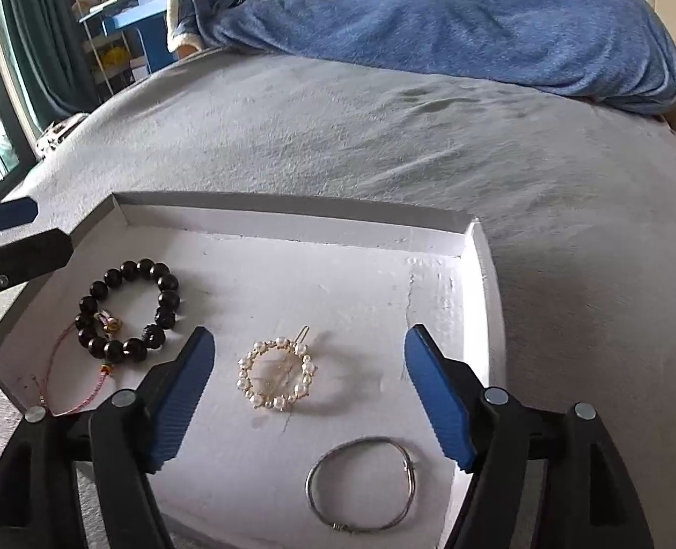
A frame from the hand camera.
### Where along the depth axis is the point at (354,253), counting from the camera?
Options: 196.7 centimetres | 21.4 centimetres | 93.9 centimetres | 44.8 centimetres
21.4 centimetres

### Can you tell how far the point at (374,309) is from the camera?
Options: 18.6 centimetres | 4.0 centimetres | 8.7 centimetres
18.6 centimetres

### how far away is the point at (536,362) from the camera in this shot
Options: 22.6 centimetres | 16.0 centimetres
16.0 centimetres

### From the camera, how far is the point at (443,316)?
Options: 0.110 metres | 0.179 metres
0.179 metres

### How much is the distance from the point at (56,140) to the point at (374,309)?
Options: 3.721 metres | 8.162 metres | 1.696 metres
1.696 metres

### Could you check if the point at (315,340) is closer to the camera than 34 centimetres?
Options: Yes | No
Yes

